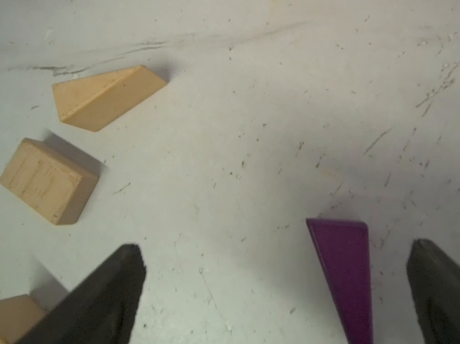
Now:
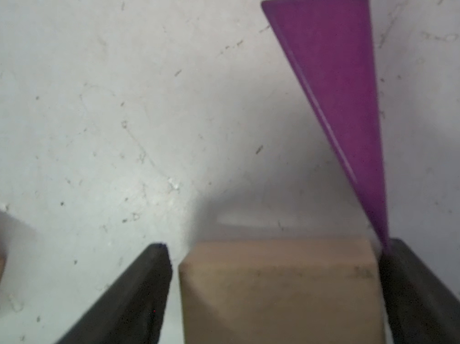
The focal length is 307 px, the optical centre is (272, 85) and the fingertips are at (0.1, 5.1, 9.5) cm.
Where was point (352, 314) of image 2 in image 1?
out of view
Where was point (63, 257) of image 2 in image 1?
out of view
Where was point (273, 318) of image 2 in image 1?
out of view
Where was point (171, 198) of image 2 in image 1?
[225, 338]
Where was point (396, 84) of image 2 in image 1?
[391, 278]
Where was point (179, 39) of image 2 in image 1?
[247, 215]
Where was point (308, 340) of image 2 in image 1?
out of view
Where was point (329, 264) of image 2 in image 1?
out of view
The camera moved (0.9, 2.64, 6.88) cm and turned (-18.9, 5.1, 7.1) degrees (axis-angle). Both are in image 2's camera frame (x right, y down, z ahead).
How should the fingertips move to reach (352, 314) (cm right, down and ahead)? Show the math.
Same point in image 1: out of view, so can't triangulate
Depth: about 8.2 cm
Right of the camera: about 2.1 cm
Down from the camera: about 5.7 cm
From the fingertips = (right, down, depth) - fingertips = (2.1, 5.7, 8.2) - (0.1, 5.1, 9.5) = (2.0, 0.6, -1.3) cm
If I closed now, would that point be between the fingertips? maybe
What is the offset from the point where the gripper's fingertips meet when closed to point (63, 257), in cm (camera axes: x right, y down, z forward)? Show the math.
Same point in image 1: out of view, so can't triangulate
Depth: about 11.7 cm
Right of the camera: about -8.0 cm
Down from the camera: about 6.1 cm
From the fingertips = (right, down, depth) - fingertips = (-8.0, 6.1, 11.7) - (0.1, 5.1, 9.5) = (-8.1, 1.0, 2.2) cm
If I closed now, would that point be between the fingertips? no
